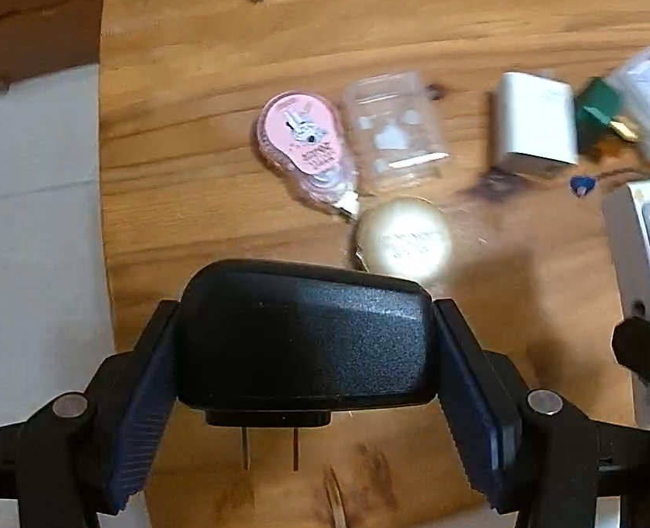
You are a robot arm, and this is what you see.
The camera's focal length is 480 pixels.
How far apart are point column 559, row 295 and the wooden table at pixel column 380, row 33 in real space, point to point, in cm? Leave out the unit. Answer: 19.7
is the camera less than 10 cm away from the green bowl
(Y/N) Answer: no green bowl in this image
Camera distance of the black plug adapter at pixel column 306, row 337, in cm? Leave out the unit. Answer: 9.4
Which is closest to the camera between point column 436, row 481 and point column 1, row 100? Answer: point column 436, row 481
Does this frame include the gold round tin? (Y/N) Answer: Y
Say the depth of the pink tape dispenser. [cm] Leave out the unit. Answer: 24.7
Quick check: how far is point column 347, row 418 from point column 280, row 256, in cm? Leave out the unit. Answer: 9.3
